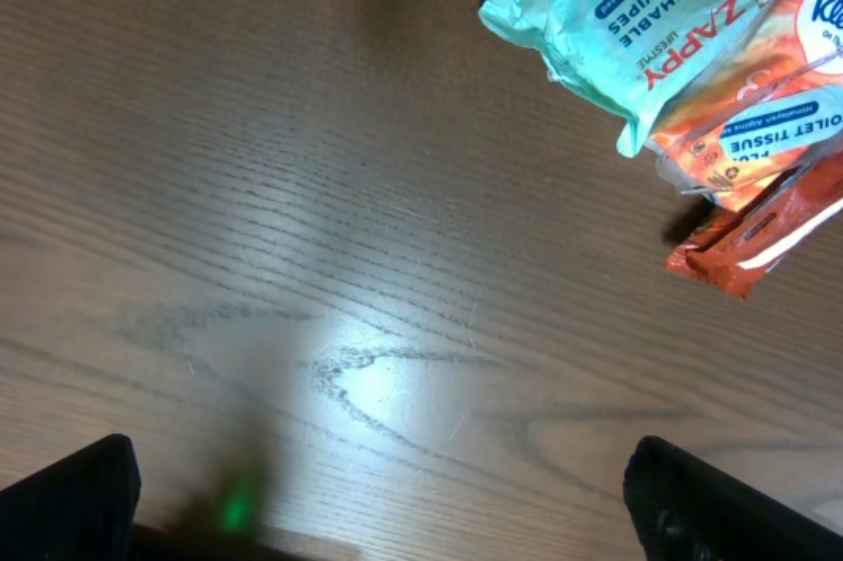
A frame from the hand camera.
[INFO] TCP approach offset of the teal packet near x=625, y=49 (millimetres): 119
[INFO] the teal packet near x=625, y=49 horizontal side vs hand: right
[INFO] sideways alignment to the white strip near x=790, y=241 (millimetres): right: 175
[INFO] TCP approach offset of the white strip near x=790, y=241 (millimetres): 131
[INFO] Up/down (gripper camera) from the gripper's centerline to the teal packet near x=625, y=49: up
